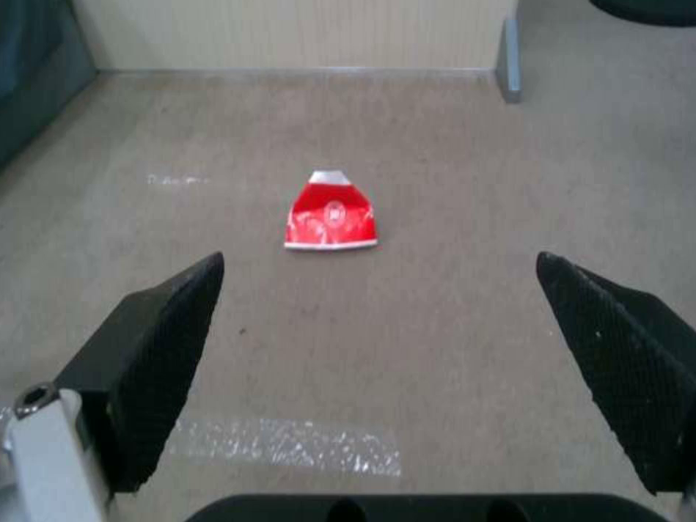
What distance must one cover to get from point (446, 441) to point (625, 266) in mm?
387

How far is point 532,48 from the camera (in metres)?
1.064

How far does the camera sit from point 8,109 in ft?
2.823

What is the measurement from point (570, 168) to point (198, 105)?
91.6 centimetres

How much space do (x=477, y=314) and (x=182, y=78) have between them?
1.006 meters

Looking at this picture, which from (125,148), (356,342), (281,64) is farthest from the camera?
(281,64)

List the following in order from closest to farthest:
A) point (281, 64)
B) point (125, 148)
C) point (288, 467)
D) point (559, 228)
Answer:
1. point (288, 467)
2. point (559, 228)
3. point (125, 148)
4. point (281, 64)

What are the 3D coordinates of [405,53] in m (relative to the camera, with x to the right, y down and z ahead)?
(0.162, -0.439, 1.003)

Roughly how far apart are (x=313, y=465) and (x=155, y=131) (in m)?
0.790

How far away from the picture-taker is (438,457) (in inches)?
16.52

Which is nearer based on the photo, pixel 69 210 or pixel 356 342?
pixel 356 342

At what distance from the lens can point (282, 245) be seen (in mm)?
639

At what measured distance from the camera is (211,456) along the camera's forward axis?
43.5cm

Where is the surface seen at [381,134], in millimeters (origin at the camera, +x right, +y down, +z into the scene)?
(78, -222, 835)

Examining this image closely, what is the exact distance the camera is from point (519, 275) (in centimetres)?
56.9

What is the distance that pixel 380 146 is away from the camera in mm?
802

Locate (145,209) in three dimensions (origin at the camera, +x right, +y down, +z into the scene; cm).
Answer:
(-41.3, -7.9, 72.6)

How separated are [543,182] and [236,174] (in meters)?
0.632

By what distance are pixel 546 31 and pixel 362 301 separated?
1023 mm

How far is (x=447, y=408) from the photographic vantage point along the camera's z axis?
45.3cm

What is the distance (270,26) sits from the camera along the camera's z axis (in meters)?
1.017

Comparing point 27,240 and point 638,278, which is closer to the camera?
point 638,278
